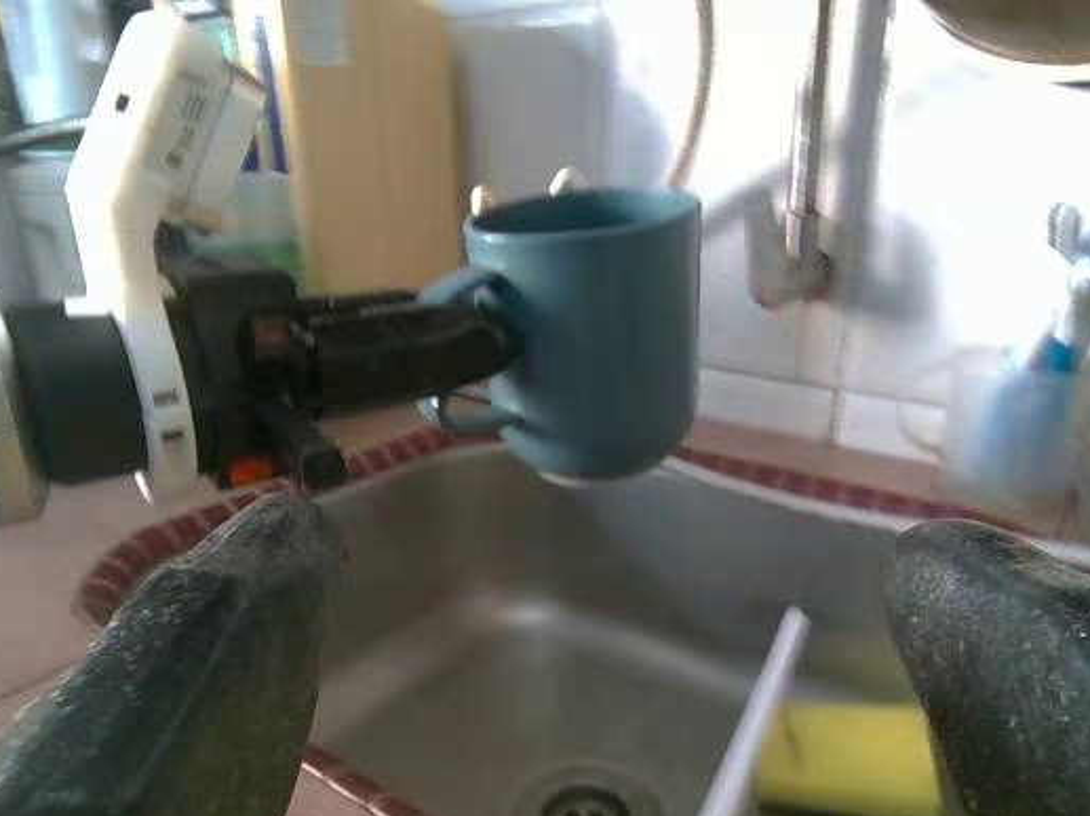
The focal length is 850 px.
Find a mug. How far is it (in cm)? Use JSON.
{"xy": [585, 273], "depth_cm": 26.3}
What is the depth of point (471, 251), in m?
0.28
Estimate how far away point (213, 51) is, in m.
0.20
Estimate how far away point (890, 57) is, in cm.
47.4
